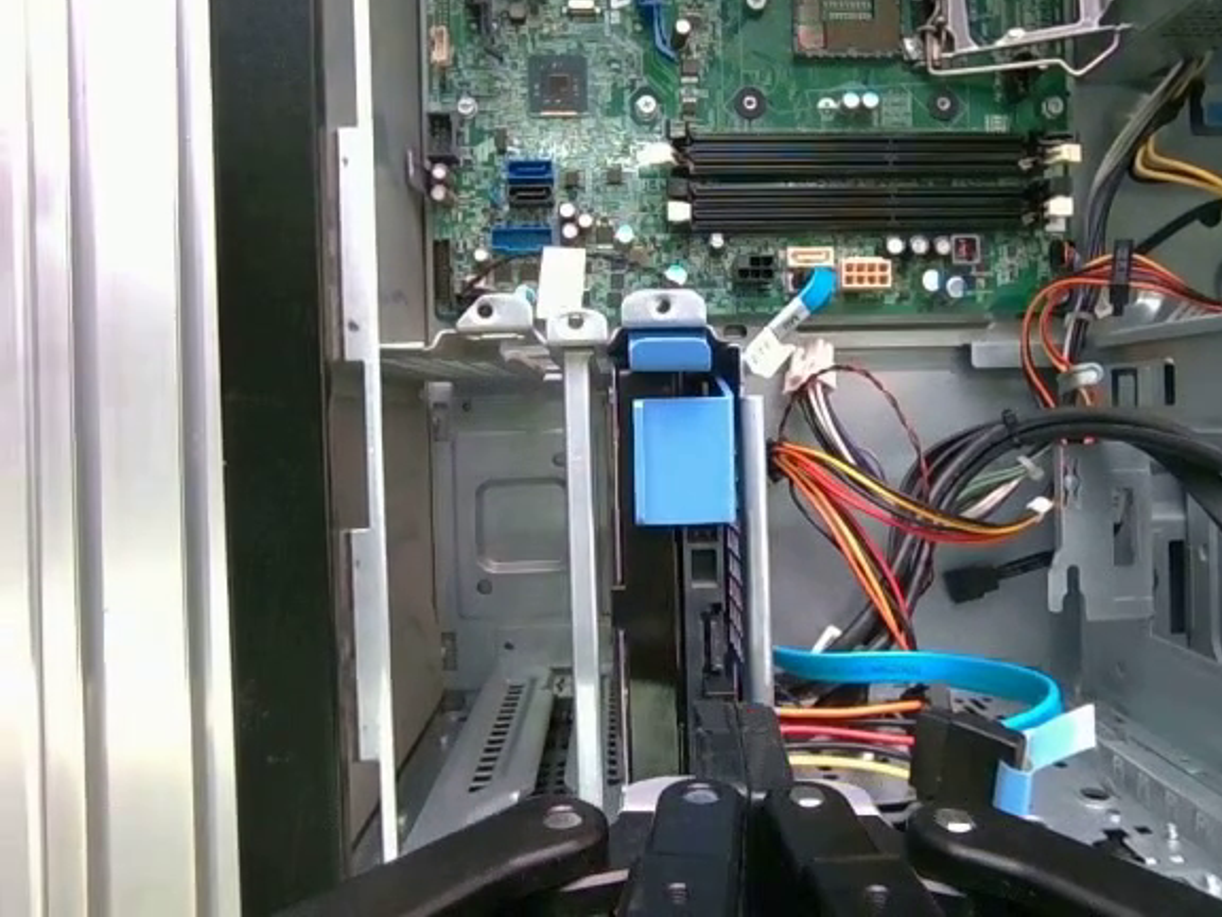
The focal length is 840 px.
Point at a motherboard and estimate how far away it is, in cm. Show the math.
Location: (686, 90)
Endpoints: (427, 109), (1066, 109)
Size in pixels = 1066 - 427 = 639 px
True size ≈ 24.2 cm
Depth = focal length × true size / size in pixels = 840 × 24.2 / 639 = 31.8 cm
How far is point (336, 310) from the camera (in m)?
0.16
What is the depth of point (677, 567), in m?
0.18
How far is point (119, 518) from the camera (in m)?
0.32
